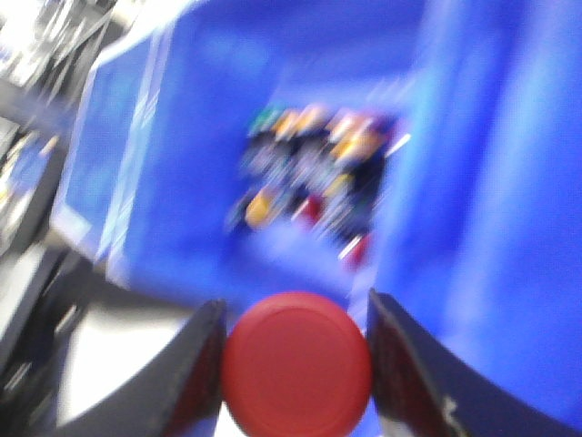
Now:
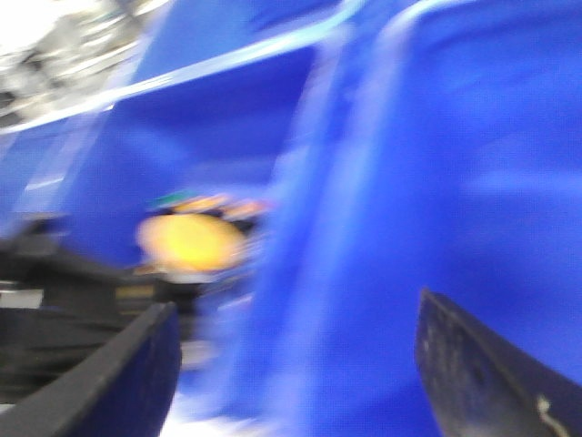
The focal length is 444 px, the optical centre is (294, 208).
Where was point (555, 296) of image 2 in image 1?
out of view
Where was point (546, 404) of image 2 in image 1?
on the gripper
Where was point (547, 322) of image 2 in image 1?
out of view
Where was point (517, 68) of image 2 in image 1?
out of view
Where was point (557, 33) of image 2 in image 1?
out of view
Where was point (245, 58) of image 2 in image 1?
out of view
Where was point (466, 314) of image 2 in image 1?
on the gripper
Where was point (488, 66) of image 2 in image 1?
out of view
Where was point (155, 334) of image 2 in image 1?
on the gripper
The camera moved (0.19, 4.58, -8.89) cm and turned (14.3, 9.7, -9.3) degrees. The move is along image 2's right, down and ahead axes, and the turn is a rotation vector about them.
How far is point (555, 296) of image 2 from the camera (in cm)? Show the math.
Match in image 1: out of view, so can't triangulate
Depth by eye ≈ 30.7 cm
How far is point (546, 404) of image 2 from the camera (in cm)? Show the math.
Match in image 1: it moves with the camera, so can't triangulate
Depth by eye ≈ 6.7 cm
